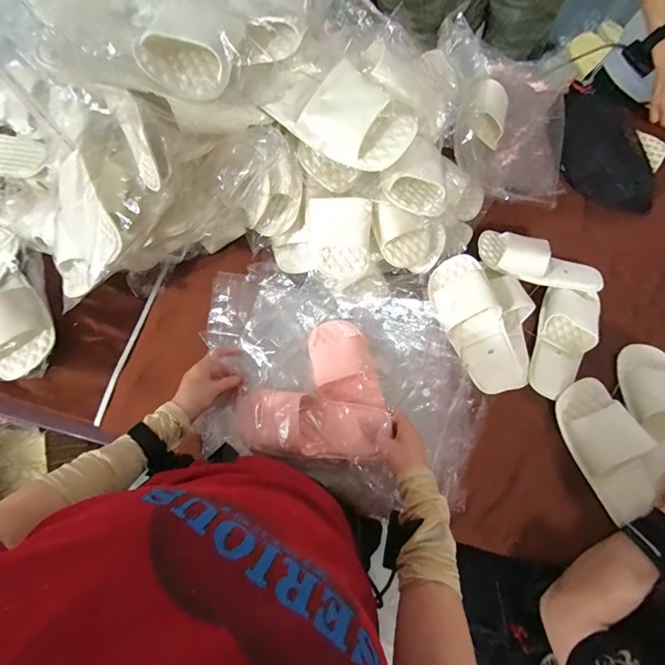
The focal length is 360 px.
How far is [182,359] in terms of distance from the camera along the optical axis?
625mm

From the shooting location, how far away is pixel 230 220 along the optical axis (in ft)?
2.095

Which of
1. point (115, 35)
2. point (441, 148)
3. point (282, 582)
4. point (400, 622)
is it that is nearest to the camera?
point (282, 582)

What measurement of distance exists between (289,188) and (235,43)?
0.623 ft

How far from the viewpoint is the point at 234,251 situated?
669 mm

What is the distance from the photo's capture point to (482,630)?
2.341 ft

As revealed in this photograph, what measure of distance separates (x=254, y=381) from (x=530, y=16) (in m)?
2.019

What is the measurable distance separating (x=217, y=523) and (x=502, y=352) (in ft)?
1.662

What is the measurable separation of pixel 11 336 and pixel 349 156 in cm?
59.4

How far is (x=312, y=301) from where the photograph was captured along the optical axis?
62.2 centimetres

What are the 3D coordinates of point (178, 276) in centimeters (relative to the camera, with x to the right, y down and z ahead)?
(-28.3, -10.2, 65.4)

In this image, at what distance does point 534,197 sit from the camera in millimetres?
700

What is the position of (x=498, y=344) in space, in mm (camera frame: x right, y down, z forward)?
(277, 20, 592)

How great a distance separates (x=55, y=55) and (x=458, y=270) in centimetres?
60.3

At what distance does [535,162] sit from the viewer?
72.3cm

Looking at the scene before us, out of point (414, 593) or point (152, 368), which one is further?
point (152, 368)

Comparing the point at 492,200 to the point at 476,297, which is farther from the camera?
the point at 492,200

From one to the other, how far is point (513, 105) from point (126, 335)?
90.6cm

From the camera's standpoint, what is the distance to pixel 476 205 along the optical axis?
70.6 cm

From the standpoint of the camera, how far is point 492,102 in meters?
0.692

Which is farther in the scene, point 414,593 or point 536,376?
point 536,376

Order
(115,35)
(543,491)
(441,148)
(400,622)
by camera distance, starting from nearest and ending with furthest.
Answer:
(400,622)
(115,35)
(543,491)
(441,148)

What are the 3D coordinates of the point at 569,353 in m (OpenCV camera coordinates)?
(0.421, 0.038, 0.631)
